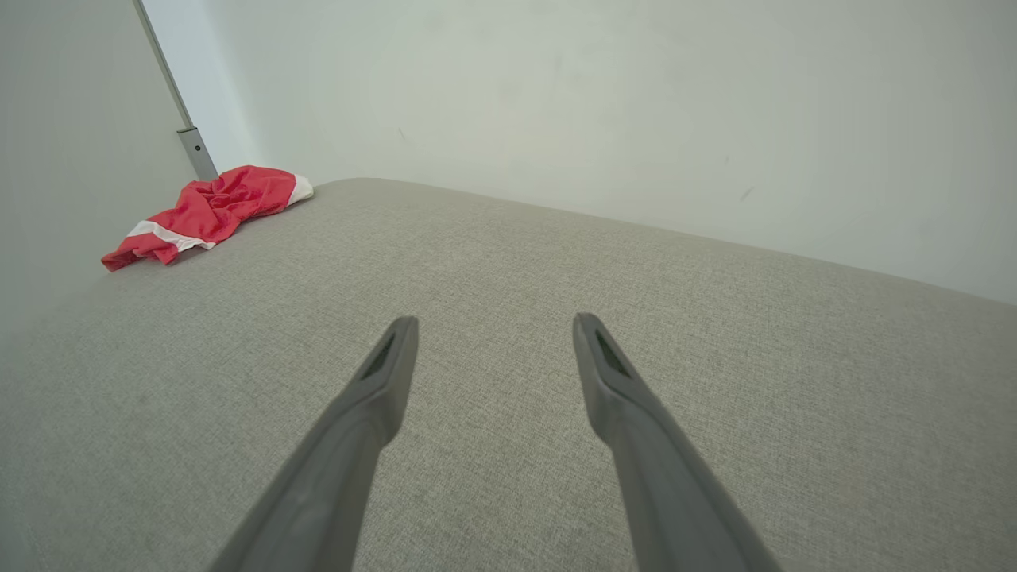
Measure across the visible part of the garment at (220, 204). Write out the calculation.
True size ≈ 22.6 cm
Endpoints: (104, 265), (285, 171)
Size in pixels = √((285 − 104)² + (265 − 171)²) = 204 px
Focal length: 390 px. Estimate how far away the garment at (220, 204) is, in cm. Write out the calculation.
Distance = focal length × true size / size in pixels = 390 × 22.6 / 204 = 43.2 cm
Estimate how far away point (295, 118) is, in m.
0.856
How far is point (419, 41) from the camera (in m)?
0.599
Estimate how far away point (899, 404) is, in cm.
18.7
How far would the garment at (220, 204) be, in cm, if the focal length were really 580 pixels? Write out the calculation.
Distance = focal length × true size / size in pixels = 580 × 22.6 / 204 = 64.3 cm
